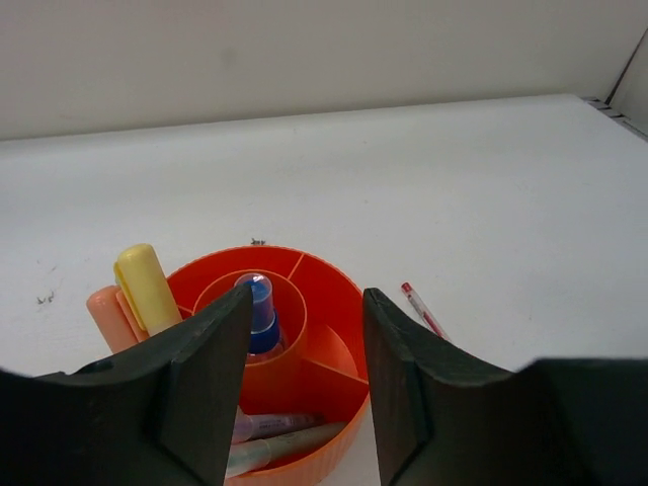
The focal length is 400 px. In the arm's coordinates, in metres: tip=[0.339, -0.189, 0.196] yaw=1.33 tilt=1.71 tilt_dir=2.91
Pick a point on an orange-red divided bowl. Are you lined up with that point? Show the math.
Orange-red divided bowl: at (318, 375)
Where the gripper would land if lowered vertically: (297, 418)
Error right in the picture ≈ 0.010 m
Error up in the picture ≈ 0.018 m
Picture right, in the arm's axes = (cos(yaw), sin(yaw)) = (cos(1.33), sin(1.33)) = (0.238, 0.971)
Picture up, in the arm's axes = (-sin(yaw), cos(yaw)) = (-0.971, 0.238)
Move = error right * picture right + error up * picture up = 0.010 * (0.238, 0.971) + 0.018 * (-0.971, 0.238) = (-0.015, 0.014) m
New position = tip + move = (0.339, -0.189) + (-0.015, 0.014) = (0.324, -0.175) m
Distance to move = sqrt((-0.015)^2 + 0.014^2) = 0.021 m
Lined up (within 0.02 m)? 0.021 >= 0.02, so no
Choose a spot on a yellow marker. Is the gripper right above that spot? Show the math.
Yellow marker: at (138, 270)
Where the gripper would land if lowered vertically: (297, 418)
Error right in the picture ≈ -0.084 m
Error up in the picture ≈ 0.039 m
Picture right, in the arm's axes = (cos(yaw), sin(yaw)) = (cos(1.33), sin(1.33)) = (0.238, 0.971)
Picture up, in the arm's axes = (-sin(yaw), cos(yaw)) = (-0.971, 0.238)
Move = error right * picture right + error up * picture up = -0.084 * (0.238, 0.971) + 0.039 * (-0.971, 0.238) = (-0.058, -0.072) m
New position = tip + move = (0.339, -0.189) + (-0.058, -0.072) = (0.281, -0.261) m
Distance to move = sqrt((-0.058)^2 + (-0.072)^2) = 0.092 m
Lined up (within 0.02 m)? 0.092 >= 0.02, so no
